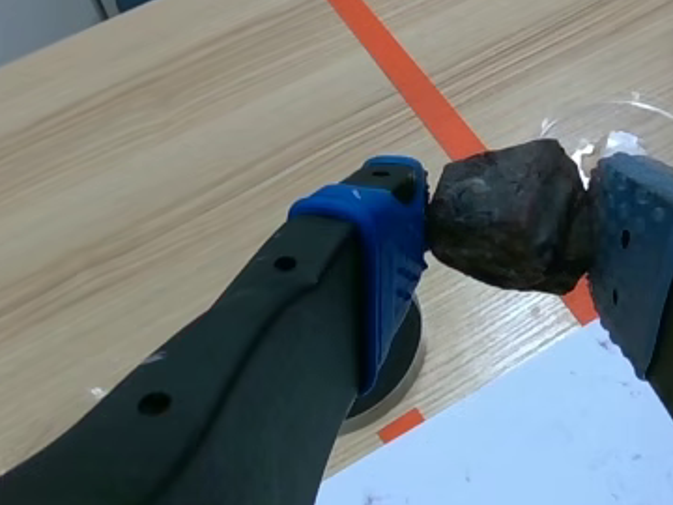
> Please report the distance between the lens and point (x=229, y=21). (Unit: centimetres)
~50.6 cm.
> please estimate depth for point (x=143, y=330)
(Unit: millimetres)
~379 mm.
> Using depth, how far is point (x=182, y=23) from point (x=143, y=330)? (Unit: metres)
~0.241 m.
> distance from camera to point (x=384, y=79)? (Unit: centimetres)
~44.0 cm.
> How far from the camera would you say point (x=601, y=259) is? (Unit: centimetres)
~14.0 cm.
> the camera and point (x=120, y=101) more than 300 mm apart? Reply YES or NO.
YES.
